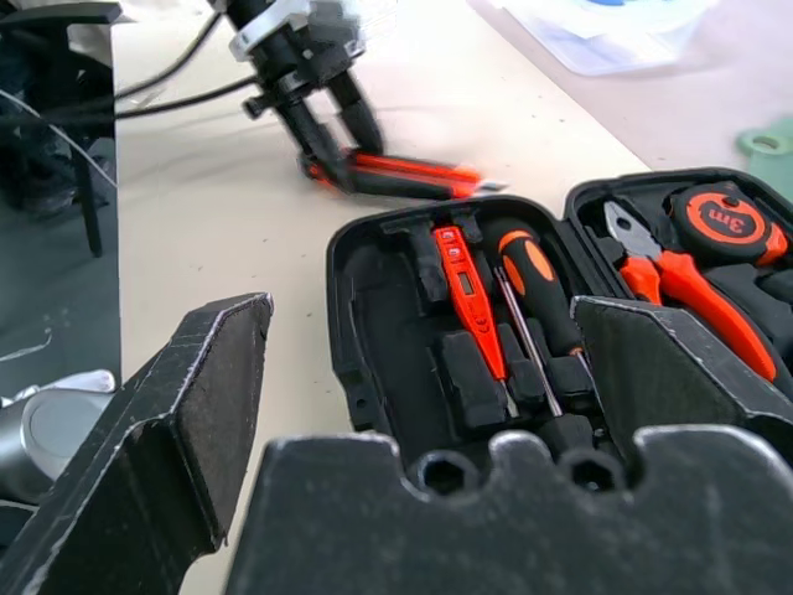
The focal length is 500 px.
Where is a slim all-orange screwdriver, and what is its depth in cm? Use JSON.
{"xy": [464, 291], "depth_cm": 27.0}
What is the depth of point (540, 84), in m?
0.460
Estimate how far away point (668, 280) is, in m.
0.271
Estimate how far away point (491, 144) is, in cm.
39.7
